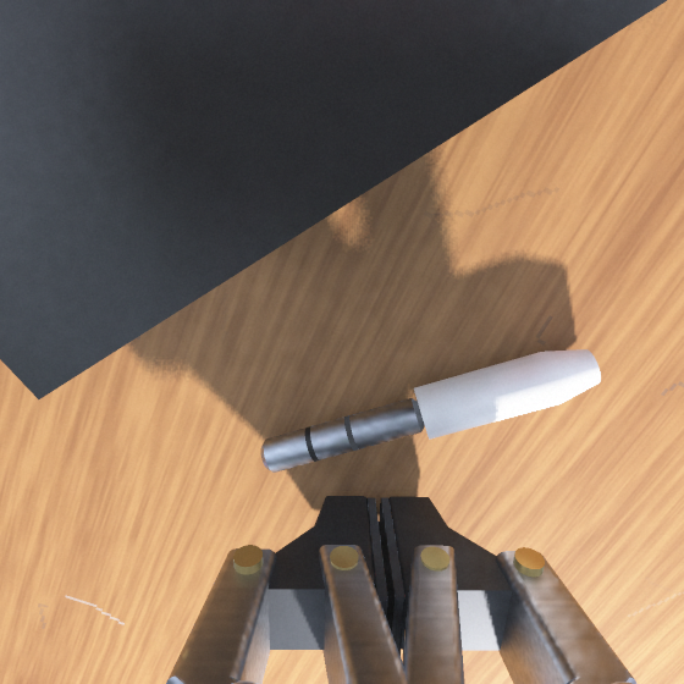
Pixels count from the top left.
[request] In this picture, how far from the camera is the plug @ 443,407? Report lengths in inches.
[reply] 3.1
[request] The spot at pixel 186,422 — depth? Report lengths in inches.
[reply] 3.5
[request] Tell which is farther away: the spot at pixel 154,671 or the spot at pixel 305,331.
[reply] spot at pixel 154,671
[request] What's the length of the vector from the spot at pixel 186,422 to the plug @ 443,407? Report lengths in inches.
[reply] 1.9
